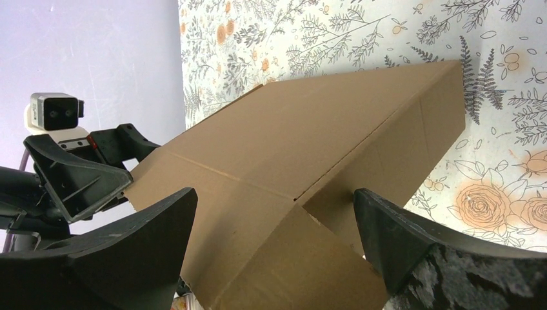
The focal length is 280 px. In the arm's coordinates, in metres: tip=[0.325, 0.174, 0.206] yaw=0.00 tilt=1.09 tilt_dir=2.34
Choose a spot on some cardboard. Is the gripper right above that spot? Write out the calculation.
Cardboard: at (320, 137)
Where the gripper would land: (274, 192)
Gap right in the picture ≈ -0.014 m (as if seen from straight overhead; perspective puts the point's pixel right of the landing spot)
Gap up in the picture ≈ 0.025 m
Picture right, in the arm's axes = (cos(yaw), sin(yaw)) = (cos(0.00), sin(0.00)) = (1.000, 0.000)
Picture up, in the arm's axes = (-sin(yaw), cos(yaw)) = (0.000, 1.000)
Move = gap right * picture right + gap up * picture up = -0.014 * (1.000, 0.000) + 0.025 * (0.000, 1.000) = (-0.014, 0.025) m
Goal = tip + move = (0.325, 0.174) + (-0.014, 0.025) = (0.311, 0.199) m
Length of the move = sqrt((-0.014)^2 + 0.025^2) = 0.029 m
Lined up (within 0.02 m)? 0.029 >= 0.02, so no
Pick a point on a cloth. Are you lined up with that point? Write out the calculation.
Cloth: at (255, 42)
Where the gripper would land: (274, 192)
Gap right in the picture ≈ -0.318 m
Gap up in the picture ≈ 0.156 m
Picture right, in the arm's axes = (cos(yaw), sin(yaw)) = (cos(0.00), sin(0.00)) = (1.000, 0.000)
Picture up, in the arm's axes = (-sin(yaw), cos(yaw)) = (0.000, 1.000)
Move = gap right * picture right + gap up * picture up = -0.318 * (1.000, 0.000) + 0.156 * (0.000, 1.000) = (-0.318, 0.156) m
Goal = tip + move = (0.325, 0.174) + (-0.318, 0.156) = (0.007, 0.330) m
Length of the move = sqrt((-0.318)^2 + 0.156^2) = 0.354 m
Lined up (within 0.02 m)? 0.354 >= 0.02, so no
